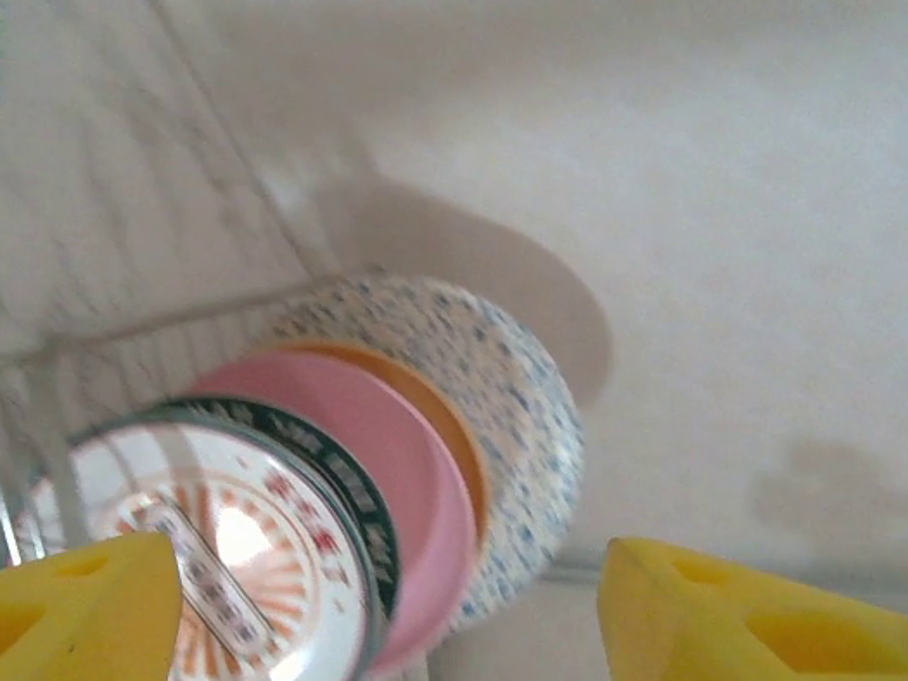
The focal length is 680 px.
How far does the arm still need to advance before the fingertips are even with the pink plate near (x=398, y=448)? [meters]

0.21 m forward.

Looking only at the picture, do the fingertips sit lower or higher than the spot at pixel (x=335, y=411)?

The fingertips are lower in the picture.

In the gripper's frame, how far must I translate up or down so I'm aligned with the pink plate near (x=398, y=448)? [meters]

In the gripper frame, the vertical correction needed to align with the pink plate near (x=398, y=448) is 0.14 m down.

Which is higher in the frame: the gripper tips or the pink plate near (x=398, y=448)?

In the frame, the pink plate near (x=398, y=448) appears higher than the gripper tips.

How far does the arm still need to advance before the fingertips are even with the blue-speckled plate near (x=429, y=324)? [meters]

0.33 m forward.

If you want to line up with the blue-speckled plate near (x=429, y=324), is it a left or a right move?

It's right for the blue-speckled plate near (x=429, y=324).

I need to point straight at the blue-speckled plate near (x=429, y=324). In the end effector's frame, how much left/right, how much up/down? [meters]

Move the gripper 0.02 m right and 0.13 m down.

